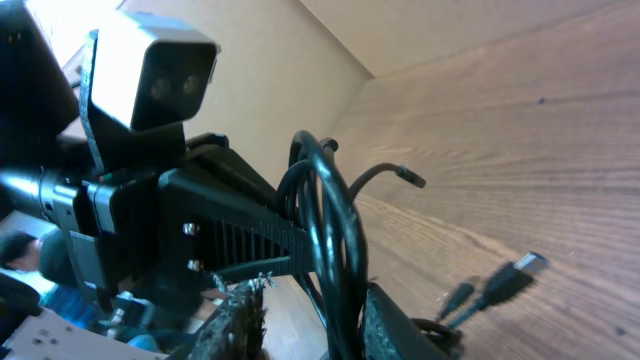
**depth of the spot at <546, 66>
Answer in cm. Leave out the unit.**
47.3

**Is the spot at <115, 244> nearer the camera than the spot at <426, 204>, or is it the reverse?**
spot at <115, 244>

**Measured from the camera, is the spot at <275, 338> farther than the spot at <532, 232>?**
Yep.

